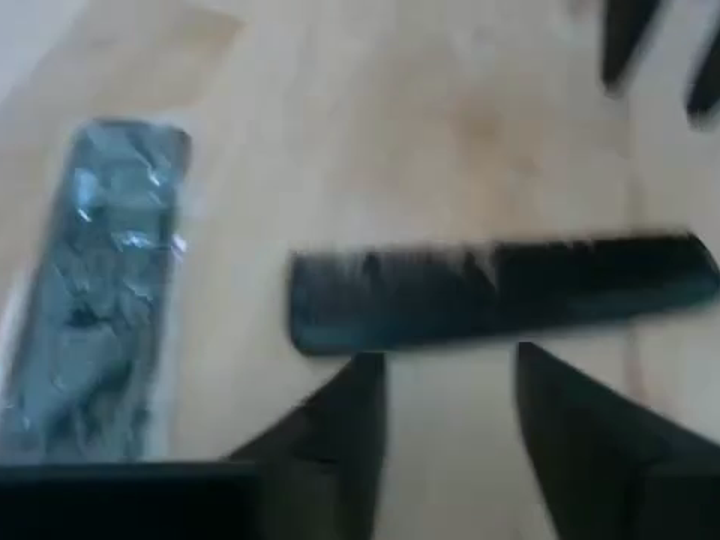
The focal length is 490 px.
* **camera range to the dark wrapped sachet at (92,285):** 0.122 m.
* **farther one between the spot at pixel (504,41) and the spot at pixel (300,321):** The spot at pixel (504,41).
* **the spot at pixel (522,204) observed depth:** 0.141 m.
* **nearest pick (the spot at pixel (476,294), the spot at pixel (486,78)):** The spot at pixel (476,294).
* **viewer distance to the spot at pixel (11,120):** 0.142 m.
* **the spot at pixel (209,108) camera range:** 0.149 m.
